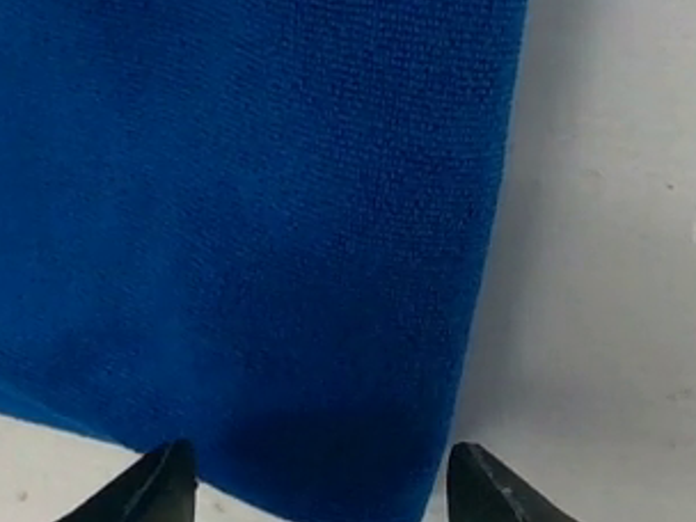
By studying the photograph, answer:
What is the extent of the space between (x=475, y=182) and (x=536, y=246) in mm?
21

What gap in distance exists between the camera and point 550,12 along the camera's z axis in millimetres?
146

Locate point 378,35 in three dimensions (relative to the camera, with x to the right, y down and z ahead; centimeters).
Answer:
(0.5, -3.3, 13.9)

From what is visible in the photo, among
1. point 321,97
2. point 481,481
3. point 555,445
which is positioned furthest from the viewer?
point 555,445

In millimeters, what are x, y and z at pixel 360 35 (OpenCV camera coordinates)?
(2, -33, 139)

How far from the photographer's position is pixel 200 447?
173mm

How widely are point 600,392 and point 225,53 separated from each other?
8.8 cm

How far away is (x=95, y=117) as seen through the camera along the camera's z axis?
16.2cm

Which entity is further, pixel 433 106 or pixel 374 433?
pixel 374 433

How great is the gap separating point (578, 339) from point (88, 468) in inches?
4.53

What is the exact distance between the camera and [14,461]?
0.210 m

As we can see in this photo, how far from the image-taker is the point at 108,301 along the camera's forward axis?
6.72 inches

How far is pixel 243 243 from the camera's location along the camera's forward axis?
0.516 feet

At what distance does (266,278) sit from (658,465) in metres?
0.079

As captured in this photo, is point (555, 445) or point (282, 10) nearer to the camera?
point (282, 10)

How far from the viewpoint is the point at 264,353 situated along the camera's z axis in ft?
0.534

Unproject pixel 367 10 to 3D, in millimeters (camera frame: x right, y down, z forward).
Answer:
(3, -37, 138)

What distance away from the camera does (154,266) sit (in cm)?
16.5

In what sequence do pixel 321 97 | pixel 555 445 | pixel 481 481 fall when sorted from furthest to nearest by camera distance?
1. pixel 555 445
2. pixel 321 97
3. pixel 481 481

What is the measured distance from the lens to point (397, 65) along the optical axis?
0.459 ft

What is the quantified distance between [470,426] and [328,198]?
5.5cm

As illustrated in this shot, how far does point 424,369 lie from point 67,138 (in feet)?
0.251
